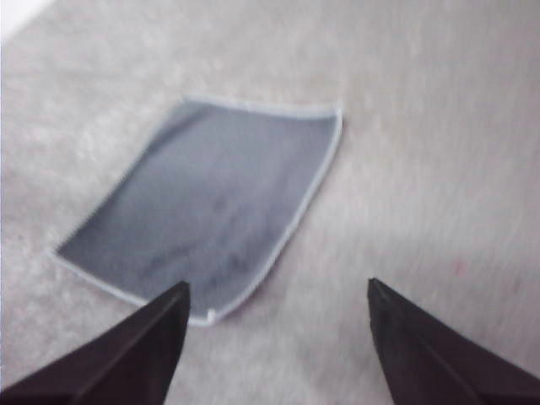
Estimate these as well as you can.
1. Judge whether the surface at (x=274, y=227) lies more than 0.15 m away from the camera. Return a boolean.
true
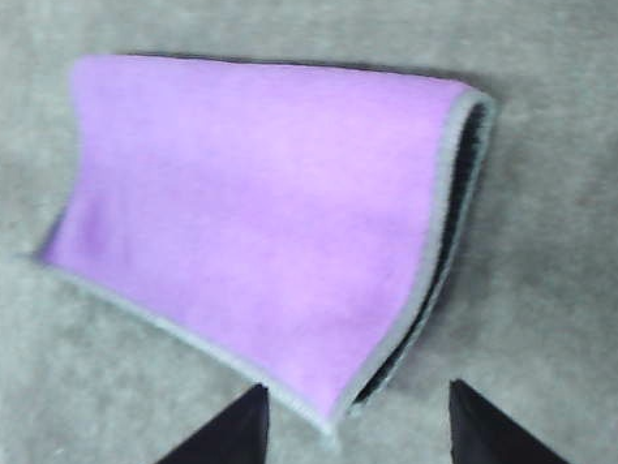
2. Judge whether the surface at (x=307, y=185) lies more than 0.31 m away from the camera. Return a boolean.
false
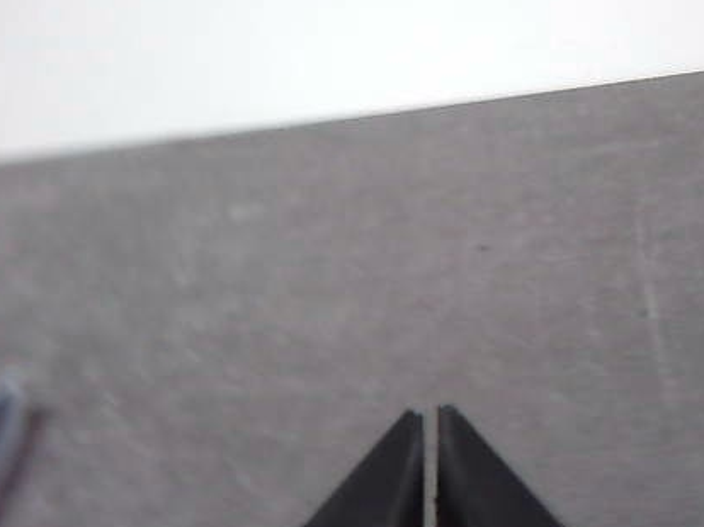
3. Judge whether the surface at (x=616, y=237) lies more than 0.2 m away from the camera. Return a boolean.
true
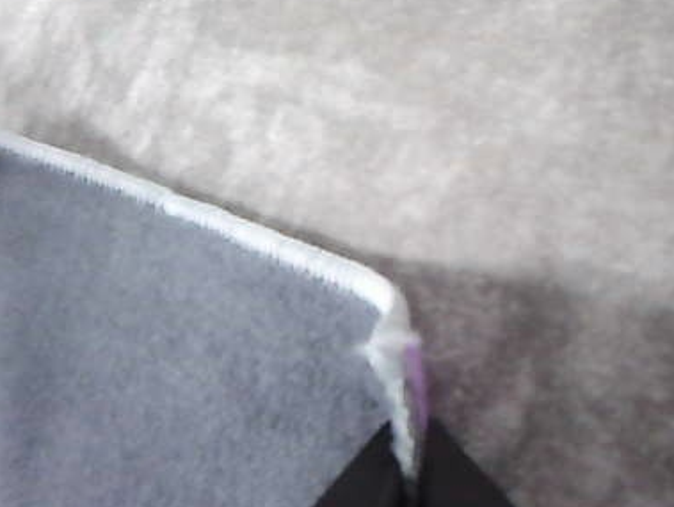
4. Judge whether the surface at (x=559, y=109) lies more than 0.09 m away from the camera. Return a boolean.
true
